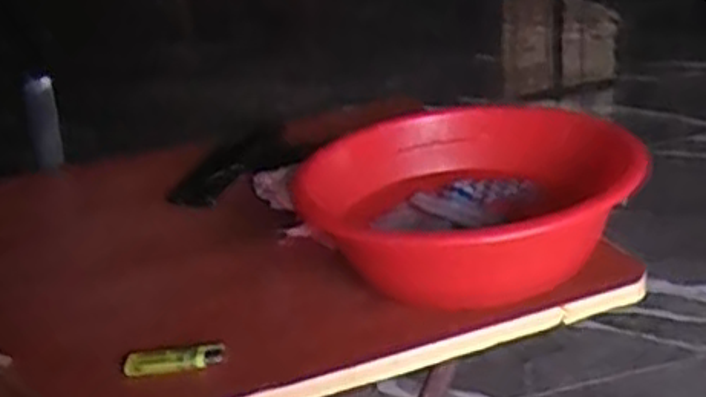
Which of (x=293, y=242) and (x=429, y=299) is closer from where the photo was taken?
(x=429, y=299)

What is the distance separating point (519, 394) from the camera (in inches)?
48.09

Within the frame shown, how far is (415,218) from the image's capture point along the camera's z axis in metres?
0.810

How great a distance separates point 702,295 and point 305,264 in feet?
2.833

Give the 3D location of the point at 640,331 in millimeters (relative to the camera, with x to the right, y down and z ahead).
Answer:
(432, 200, 1331)

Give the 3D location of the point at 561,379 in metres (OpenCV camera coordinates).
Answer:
(0.296, 0.257, 1.259)

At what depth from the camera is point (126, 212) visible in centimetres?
91.4

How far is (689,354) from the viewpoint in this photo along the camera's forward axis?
124.5 cm

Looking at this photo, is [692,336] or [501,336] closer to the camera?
[501,336]

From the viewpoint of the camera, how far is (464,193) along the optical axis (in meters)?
0.832

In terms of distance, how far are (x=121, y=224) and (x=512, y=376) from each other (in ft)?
2.013

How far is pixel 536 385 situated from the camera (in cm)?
124.2

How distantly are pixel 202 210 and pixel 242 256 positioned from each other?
102mm

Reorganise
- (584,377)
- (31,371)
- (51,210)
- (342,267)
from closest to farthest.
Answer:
(31,371) < (342,267) < (51,210) < (584,377)

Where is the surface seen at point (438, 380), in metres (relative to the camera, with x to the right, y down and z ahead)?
(0.073, 0.154, 0.749)

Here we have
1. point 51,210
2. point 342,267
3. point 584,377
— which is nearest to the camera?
point 342,267

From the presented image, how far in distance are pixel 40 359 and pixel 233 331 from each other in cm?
15.2

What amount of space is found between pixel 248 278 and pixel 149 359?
0.453 feet

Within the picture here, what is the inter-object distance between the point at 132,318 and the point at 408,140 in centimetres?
30.4

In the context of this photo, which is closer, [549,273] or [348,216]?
[549,273]

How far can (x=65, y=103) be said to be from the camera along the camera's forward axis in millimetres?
1557

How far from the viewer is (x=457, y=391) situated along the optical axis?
1229mm

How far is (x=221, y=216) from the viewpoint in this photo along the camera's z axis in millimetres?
876
